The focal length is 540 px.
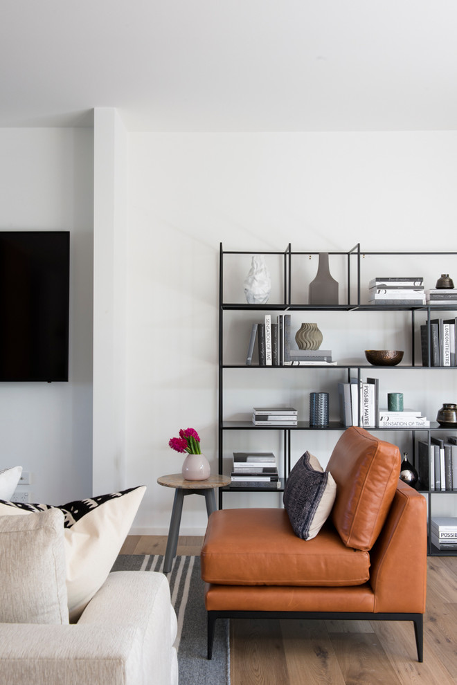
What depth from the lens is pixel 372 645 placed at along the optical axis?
2328 millimetres

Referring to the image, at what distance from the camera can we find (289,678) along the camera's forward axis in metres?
2.10

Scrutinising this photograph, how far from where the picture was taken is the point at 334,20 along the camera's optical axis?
8.54 ft

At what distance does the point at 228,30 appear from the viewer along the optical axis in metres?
2.69

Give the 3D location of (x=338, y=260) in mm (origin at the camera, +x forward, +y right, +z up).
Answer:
(3887, 791, 588)

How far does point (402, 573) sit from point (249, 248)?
2423mm

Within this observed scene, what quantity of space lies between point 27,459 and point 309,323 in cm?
219

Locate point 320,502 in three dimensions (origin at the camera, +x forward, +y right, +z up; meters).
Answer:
(2.30, 0.39, -0.68)

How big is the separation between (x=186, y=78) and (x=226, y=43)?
0.43 metres

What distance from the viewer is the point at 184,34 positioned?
2719mm

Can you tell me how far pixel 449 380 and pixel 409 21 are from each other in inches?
91.0

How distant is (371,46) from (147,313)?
2.15 meters

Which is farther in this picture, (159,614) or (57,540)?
(159,614)

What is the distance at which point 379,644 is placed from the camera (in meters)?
2.34

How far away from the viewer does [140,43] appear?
2.81 metres

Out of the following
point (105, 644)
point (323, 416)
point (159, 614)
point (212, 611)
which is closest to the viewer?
point (105, 644)

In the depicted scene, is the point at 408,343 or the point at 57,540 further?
the point at 408,343

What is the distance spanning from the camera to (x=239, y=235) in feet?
12.8

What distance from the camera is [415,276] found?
12.8ft

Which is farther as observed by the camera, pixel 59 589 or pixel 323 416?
pixel 323 416

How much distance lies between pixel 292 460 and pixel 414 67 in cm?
259

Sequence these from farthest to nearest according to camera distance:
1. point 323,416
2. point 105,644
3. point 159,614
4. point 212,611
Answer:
point 323,416
point 212,611
point 159,614
point 105,644

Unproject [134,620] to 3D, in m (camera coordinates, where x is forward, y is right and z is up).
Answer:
(1.23, -0.21, -0.63)
